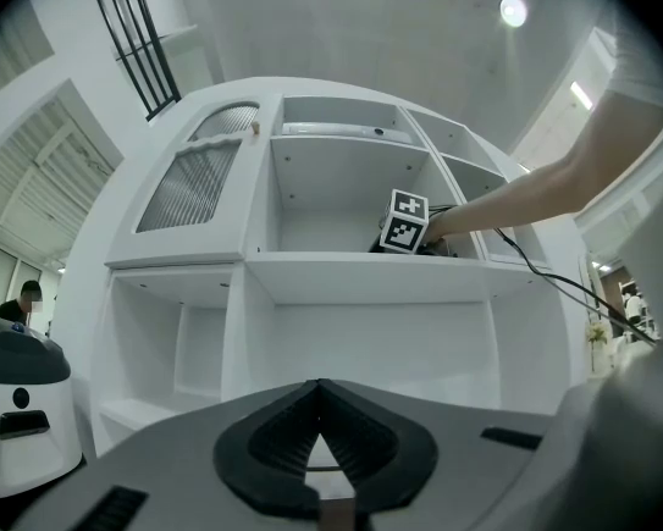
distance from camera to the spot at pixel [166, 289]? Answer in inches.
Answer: 10.9 in.
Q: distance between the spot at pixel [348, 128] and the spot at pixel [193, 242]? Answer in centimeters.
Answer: 42.8 cm.
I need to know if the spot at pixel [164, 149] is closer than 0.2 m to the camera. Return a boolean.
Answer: False
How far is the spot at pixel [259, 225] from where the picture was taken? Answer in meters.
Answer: 0.310 m.
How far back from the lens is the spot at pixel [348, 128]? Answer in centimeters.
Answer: 41.0 cm.
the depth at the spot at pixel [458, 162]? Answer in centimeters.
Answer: 43.0 cm.
